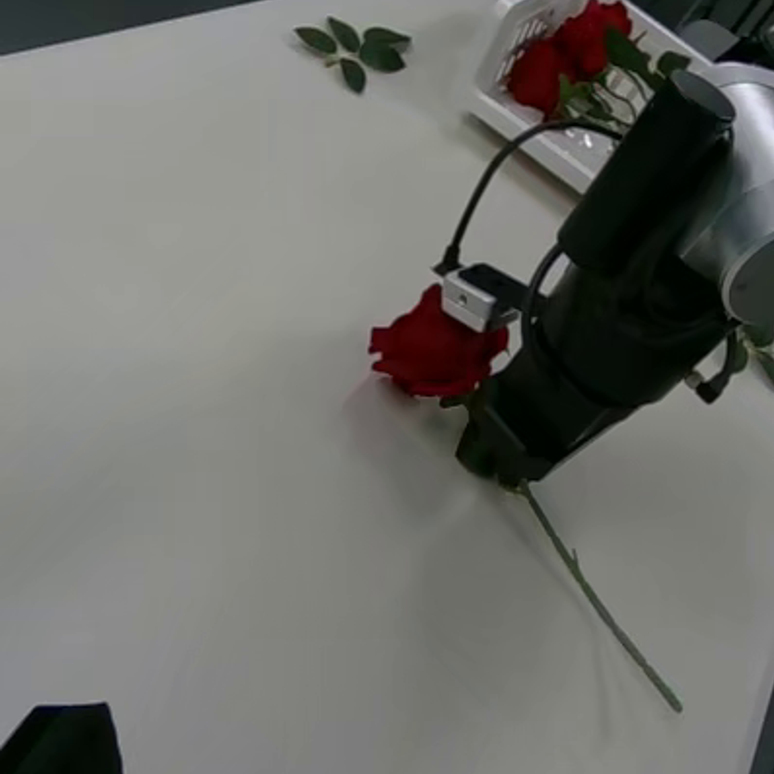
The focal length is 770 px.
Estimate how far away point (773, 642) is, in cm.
55.0
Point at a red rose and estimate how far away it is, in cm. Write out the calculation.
Location: (539, 72)
Edge pixels: (525, 103), (557, 46)
Span in the image = sqrt((557 - 525)^2 + (103 - 46)^2) = 65 px
Physical span ≈ 7.0 cm
Distance from the camera = focal length * physical span / span in the image = 770 * 7.0 / 65 = 82.9 cm
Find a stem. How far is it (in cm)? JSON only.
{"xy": [543, 518], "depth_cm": 52.4}
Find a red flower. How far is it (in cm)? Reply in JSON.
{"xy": [426, 351], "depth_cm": 49.5}
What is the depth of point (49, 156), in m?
0.54
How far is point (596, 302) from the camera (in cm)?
37.5
